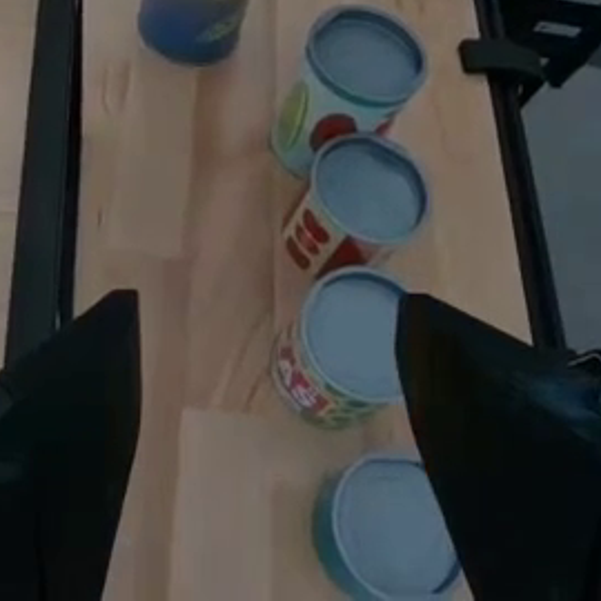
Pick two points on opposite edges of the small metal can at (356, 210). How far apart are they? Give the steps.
True size ≈ 5.7 cm
Endpoints: (308, 187), (410, 237)
Apparent size = sqrt((410 - 308)^2 + (237 - 187)^2) = 114 px
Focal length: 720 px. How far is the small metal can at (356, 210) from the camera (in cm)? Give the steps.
Depth = focal length * true size / apparent size = 720 * 5.7 / 114 = 36.0 cm
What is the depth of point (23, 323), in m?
0.175
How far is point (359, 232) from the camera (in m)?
0.357
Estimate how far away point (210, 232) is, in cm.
40.4
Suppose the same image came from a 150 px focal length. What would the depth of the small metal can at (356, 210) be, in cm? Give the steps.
Depth = focal length * true size / apparent size = 150 * 5.7 / 114 = 7.5 cm
